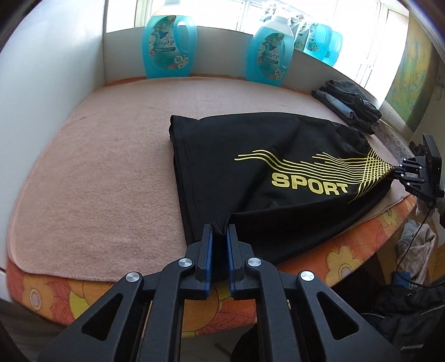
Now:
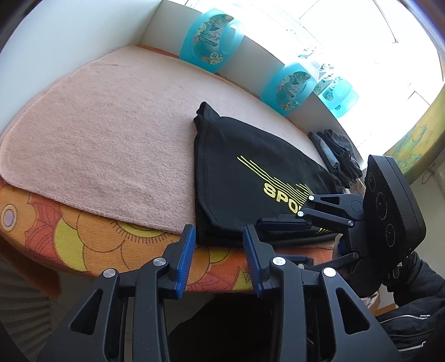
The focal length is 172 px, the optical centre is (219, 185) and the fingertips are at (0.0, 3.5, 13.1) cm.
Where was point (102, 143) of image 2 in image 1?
[83, 208]
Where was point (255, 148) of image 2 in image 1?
[251, 137]
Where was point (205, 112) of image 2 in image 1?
[175, 127]
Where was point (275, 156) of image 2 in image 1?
[277, 136]
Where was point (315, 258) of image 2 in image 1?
[360, 239]
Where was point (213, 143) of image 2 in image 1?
[196, 157]
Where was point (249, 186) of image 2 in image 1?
[252, 188]
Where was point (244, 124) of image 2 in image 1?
[230, 117]
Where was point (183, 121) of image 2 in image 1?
[159, 144]
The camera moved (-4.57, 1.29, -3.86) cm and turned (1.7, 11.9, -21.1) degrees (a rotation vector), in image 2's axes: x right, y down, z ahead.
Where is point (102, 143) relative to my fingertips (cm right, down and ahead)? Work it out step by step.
In image 1: (83, 208)
Lens distortion: too large to triangulate
Depth ≈ 14.1 cm
Right of the camera ≈ -11.9 cm
Down from the camera ≈ -4.2 cm
Offset = (right, down, depth) - fingertips = (-11.9, -4.2, 14.1) - (0.0, 3.5, 13.1) = (-11.9, -7.7, 1.0) cm
Between the fingers? no
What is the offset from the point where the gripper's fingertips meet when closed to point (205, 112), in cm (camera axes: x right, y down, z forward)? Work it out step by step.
In image 1: (175, 127)
Lens distortion: small
Corrected for the turn = (175, 127) rotated by (-1.7, -11.9, 21.1) degrees = (161, 110)
Shift in x = 161 - 205 = -44 px
Pixels from centre = 161 - 219 = -58 px
Depth = (focal length × move right - pixels from centre × move ahead) / shift = (172 × (-4.57) - (-58) × (-3.86)) / (-44) = (-786.04 - 223.88) / (-44) = -1009.92 / (-44) = 23.0 cm
Right of the camera ≈ -2.0 cm
Down from the camera ≈ -10.5 cm
Offset = (right, down, depth) - fingertips = (-2.0, -10.5, 23.0) - (0.0, 3.5, 13.1) = (-2.0, -14.0, 9.9) cm
Between the fingers? no
